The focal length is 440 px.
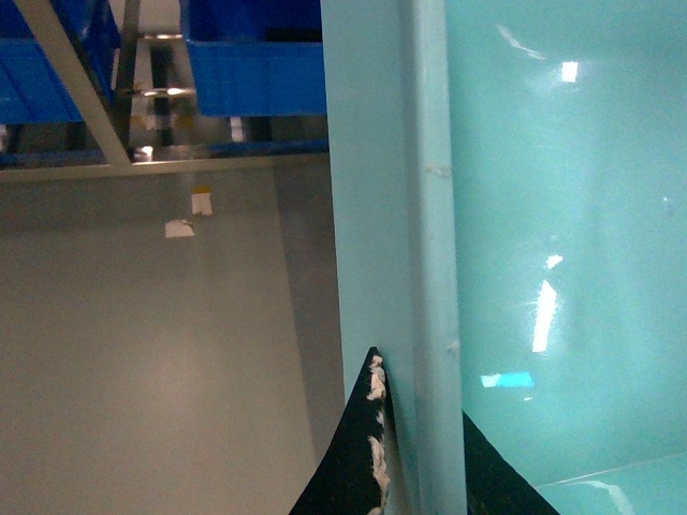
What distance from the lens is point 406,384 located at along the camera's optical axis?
71 millimetres

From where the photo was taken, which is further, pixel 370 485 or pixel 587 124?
pixel 587 124

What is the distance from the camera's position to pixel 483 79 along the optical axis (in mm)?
161

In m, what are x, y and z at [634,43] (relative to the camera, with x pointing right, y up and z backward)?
(0.115, 0.092, -0.176)

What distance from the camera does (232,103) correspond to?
32.99 inches

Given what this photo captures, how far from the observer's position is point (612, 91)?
0.174 m

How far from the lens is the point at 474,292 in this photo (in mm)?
160

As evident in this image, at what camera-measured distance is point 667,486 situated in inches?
6.66

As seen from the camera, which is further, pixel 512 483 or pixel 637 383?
pixel 637 383

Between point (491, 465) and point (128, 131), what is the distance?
110.2 cm

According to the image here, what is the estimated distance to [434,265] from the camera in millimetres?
64

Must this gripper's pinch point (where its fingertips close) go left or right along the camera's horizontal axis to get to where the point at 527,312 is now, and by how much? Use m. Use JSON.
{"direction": "right", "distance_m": 0.058}

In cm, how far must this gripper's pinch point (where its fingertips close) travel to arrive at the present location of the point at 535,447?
10.1

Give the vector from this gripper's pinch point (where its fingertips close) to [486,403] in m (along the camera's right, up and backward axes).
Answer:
(0.040, -0.027, -0.059)

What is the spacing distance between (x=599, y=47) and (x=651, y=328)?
0.117 metres

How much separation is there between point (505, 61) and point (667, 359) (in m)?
0.140

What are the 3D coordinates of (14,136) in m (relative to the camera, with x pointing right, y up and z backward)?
(-0.787, 0.307, -1.001)

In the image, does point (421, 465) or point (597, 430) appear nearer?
point (421, 465)

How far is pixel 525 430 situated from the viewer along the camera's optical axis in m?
0.164

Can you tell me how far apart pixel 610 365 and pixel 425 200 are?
0.156 m

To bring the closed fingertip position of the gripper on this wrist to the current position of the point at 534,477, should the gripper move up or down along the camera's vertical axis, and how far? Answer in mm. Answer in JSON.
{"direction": "down", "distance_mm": 58}

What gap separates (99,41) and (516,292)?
956mm

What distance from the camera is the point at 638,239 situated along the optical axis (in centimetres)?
17.8

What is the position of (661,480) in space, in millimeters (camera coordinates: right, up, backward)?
(123, -84, -172)
